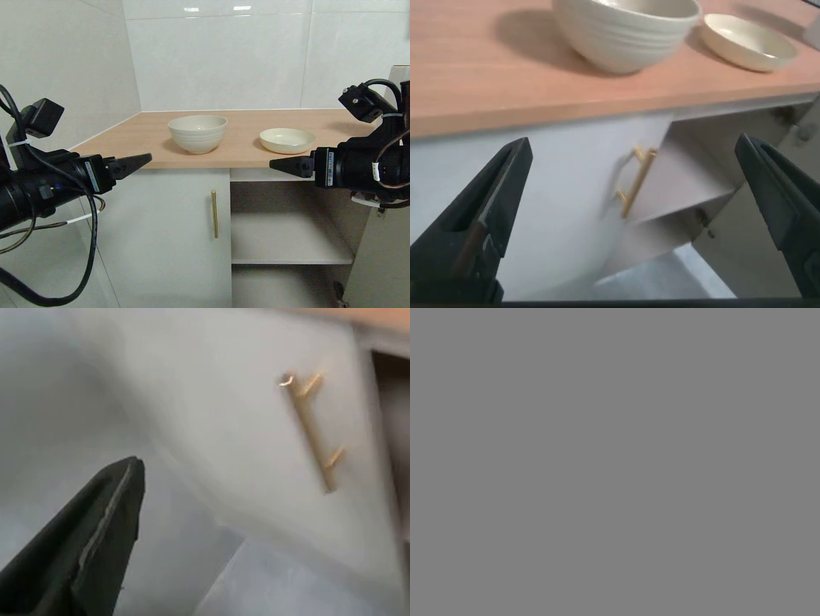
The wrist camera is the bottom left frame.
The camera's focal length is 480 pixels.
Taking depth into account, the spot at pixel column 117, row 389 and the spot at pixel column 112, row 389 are 0.015 meters apart.
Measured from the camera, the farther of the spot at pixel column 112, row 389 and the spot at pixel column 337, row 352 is the spot at pixel column 112, row 389.
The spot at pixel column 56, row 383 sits 0.729 meters from the camera.
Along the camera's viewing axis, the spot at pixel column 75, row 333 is 0.671 meters out.
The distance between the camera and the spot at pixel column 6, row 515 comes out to 0.722 meters.
